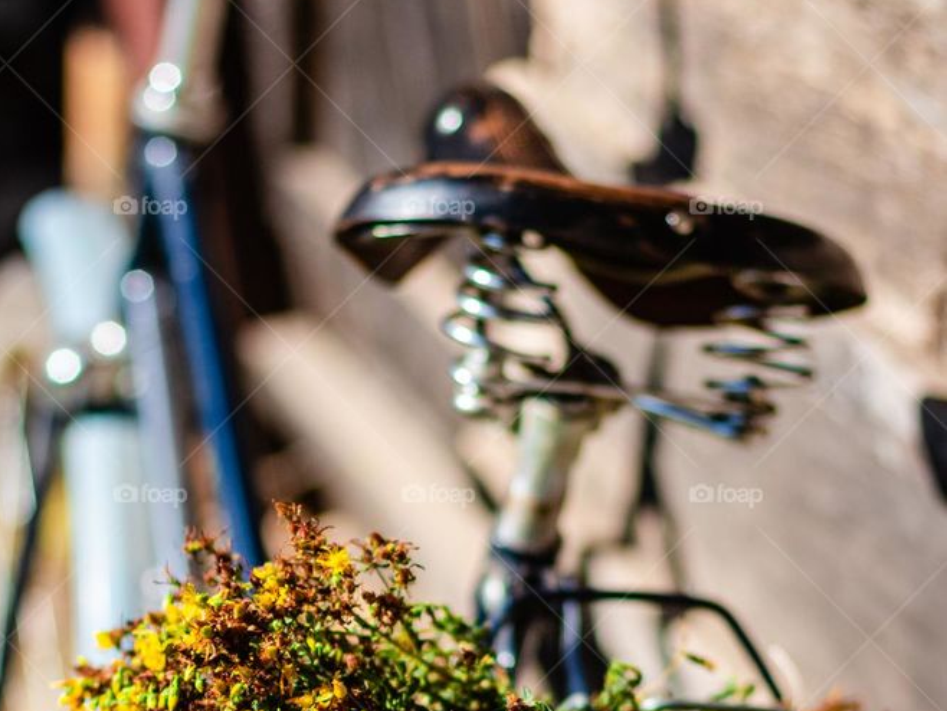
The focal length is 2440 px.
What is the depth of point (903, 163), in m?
1.054
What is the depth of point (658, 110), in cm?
122.7
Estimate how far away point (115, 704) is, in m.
0.834
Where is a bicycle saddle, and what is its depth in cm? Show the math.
Position in the image: (590, 225)
Edge pixels: (369, 180), (862, 291)
Size in the image = √((862 - 369)² + (291 - 180)²) = 505 px
Actual size ≈ 19.0 cm
Depth = focal length × actual size / size in the image = 2440 × 19.0 / 505 = 91.8 cm
